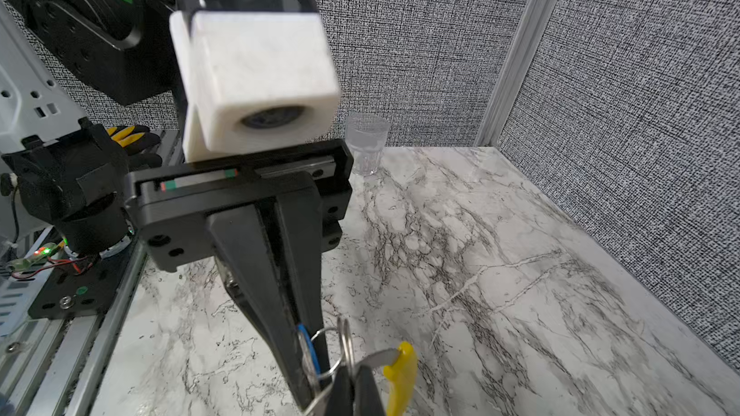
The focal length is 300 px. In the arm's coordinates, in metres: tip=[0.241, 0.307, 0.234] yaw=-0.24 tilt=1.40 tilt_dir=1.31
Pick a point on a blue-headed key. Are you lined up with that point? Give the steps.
Blue-headed key: at (309, 349)
Spot straight below the gripper: below the picture
Gap right in the picture: about -0.015 m
Gap up in the picture: about 0.019 m
Picture right, in the arm's axes = (cos(yaw), sin(yaw)) = (cos(-0.24), sin(-0.24)) = (0.971, -0.238)
Picture up, in the arm's axes = (-sin(yaw), cos(yaw)) = (0.238, 0.971)
Move = gap right * picture right + gap up * picture up = -0.015 * (0.971, -0.238) + 0.019 * (0.238, 0.971) = (-0.010, 0.022) m
Target = tip + move = (0.241, 0.307) + (-0.010, 0.022) = (0.231, 0.329) m
Distance to move = sqrt((-0.010)^2 + 0.022^2) = 0.024 m
Lined up (within 0.02 m)? 0.024 >= 0.02, so no
